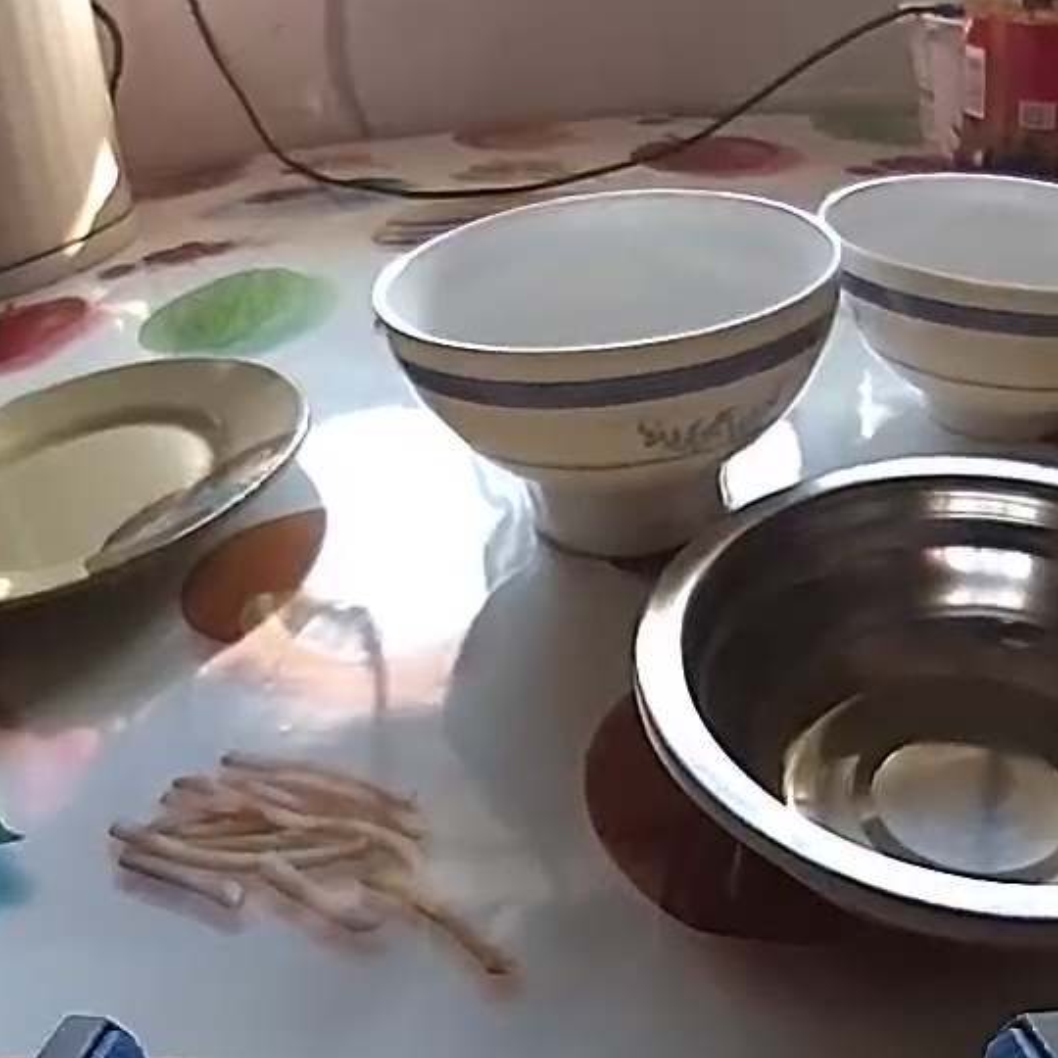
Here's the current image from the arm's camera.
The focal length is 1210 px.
(1) Not the length, the width: how wide is the larger bowl @ (661, 373)?
Solution: 0.088 m
(2) Identify the one closer to the camera: the larger bowl @ (661, 373) or the jar.
Solution: the larger bowl
